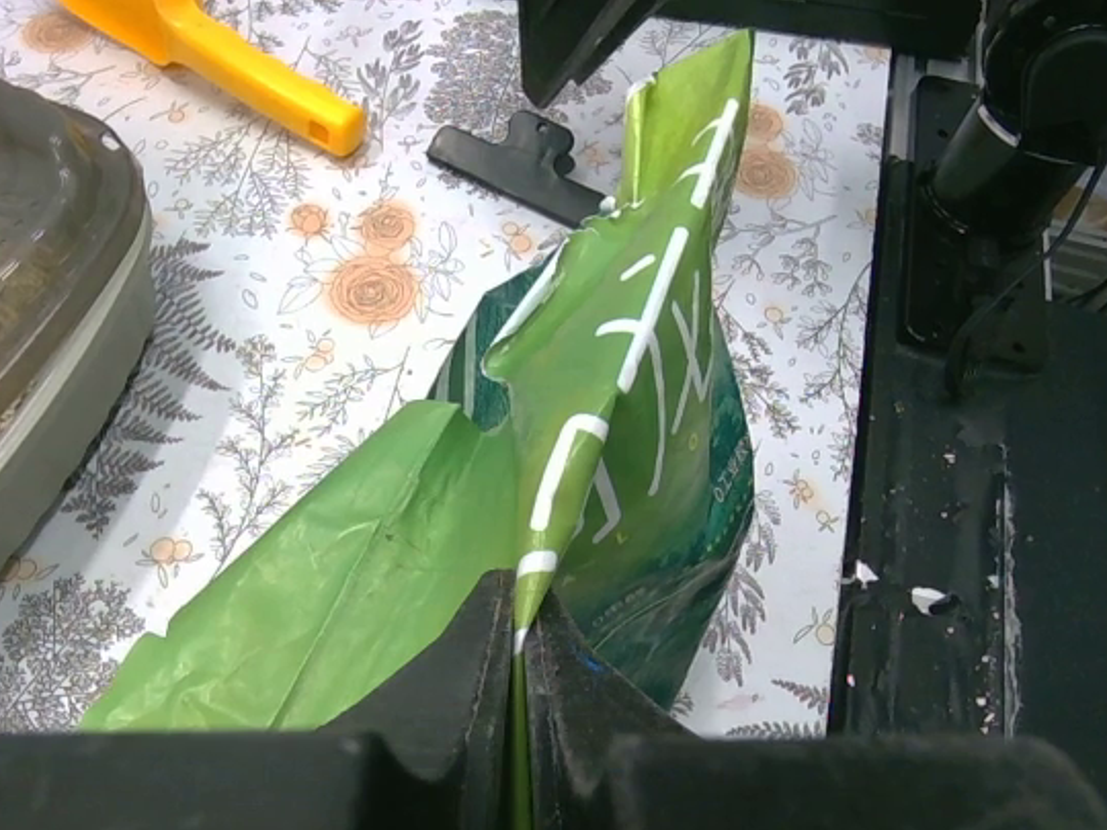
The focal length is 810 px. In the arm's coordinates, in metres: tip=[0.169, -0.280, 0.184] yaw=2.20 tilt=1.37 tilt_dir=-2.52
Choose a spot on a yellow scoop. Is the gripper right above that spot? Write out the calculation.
Yellow scoop: pixel (167, 29)
Spot straight below the gripper: (519, 594)
Gap right in the image ≈ -0.181 m
Gap up in the image ≈ 0.352 m
Image right, in the arm's axes = (cos(yaw), sin(yaw)) = (cos(2.20), sin(2.20)) = (-0.589, 0.808)
Image up, in the arm's axes = (-sin(yaw), cos(yaw)) = (-0.808, -0.589)
Move = gap right × image right + gap up × image up = -0.181 × (-0.589, 0.808) + 0.352 × (-0.808, -0.589) = (-0.178, -0.354) m
Goal = tip + move = (0.169, -0.280) + (-0.178, -0.354) = (-0.009, -0.634) m
Length of the move = √((-0.178)² + (-0.354)²) = 0.396 m
Lined up (within 0.02 m)? 0.396 ≥ 0.02, so no
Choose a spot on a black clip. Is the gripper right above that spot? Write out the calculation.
Black clip: pixel (527, 167)
Spot straight below the gripper: (519, 594)
Gap right in the image ≈ 0.008 m
Gap up in the image ≈ 0.290 m
Image right, in the arm's axes = (cos(yaw), sin(yaw)) = (cos(2.20), sin(2.20)) = (-0.589, 0.808)
Image up, in the arm's axes = (-sin(yaw), cos(yaw)) = (-0.808, -0.589)
Move = gap right × image right + gap up × image up = 0.008 × (-0.589, 0.808) + 0.290 × (-0.808, -0.589) = (-0.239, -0.164) m
Goal = tip + move = (0.169, -0.280) + (-0.239, -0.164) = (-0.070, -0.444) m
Length of the move = √((-0.239)² + (-0.164)²) = 0.290 m
Lined up (within 0.02 m)? 0.290 ≥ 0.02, so no
